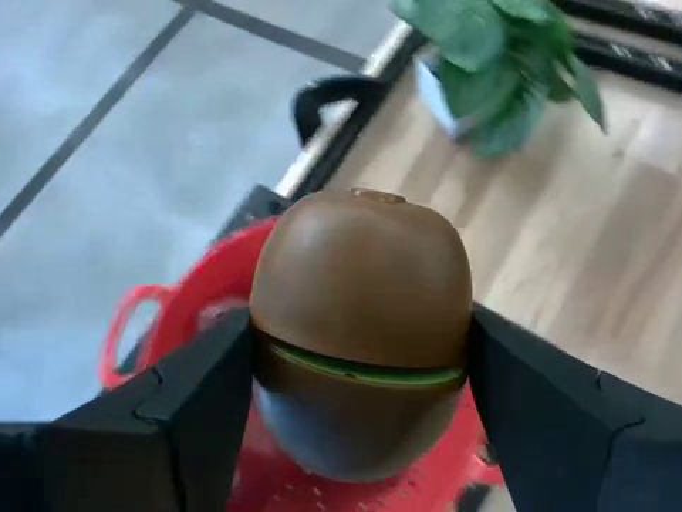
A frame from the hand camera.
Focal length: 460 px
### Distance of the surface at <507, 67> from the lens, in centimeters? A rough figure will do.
around 38 centimeters

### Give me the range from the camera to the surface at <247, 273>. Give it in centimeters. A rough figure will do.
around 24 centimeters

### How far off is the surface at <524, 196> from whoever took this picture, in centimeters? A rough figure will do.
around 44 centimeters

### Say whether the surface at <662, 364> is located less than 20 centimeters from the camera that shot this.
no

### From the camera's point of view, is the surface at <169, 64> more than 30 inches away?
yes

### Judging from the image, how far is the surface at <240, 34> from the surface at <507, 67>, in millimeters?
around 1626 millimeters

